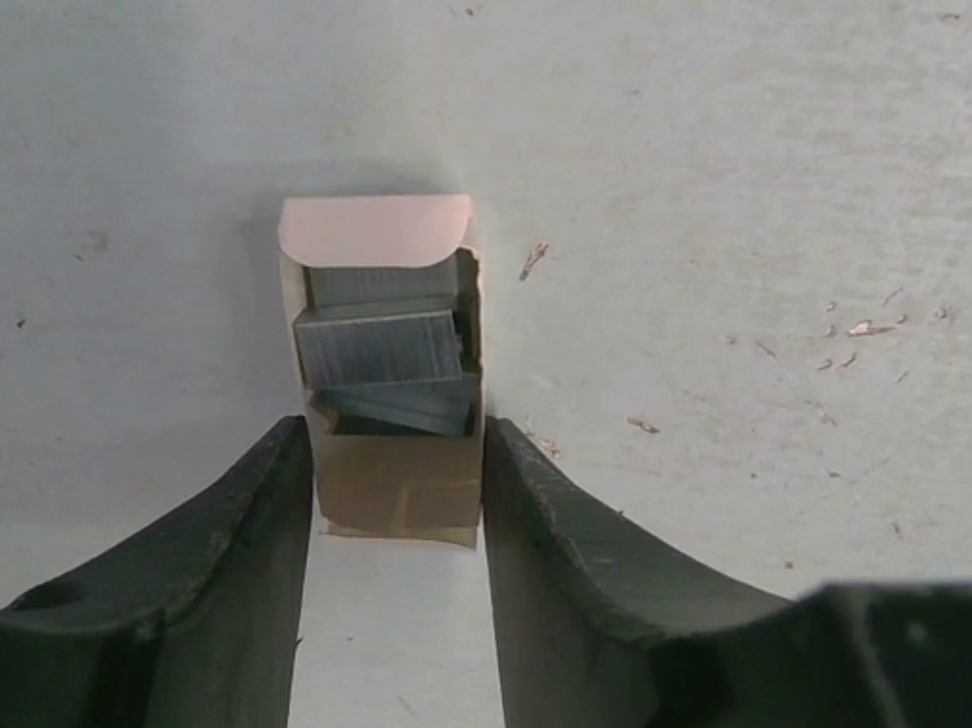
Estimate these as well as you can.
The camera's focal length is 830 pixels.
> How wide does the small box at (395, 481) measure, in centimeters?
About 3.0 cm
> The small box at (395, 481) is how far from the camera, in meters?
About 0.141 m
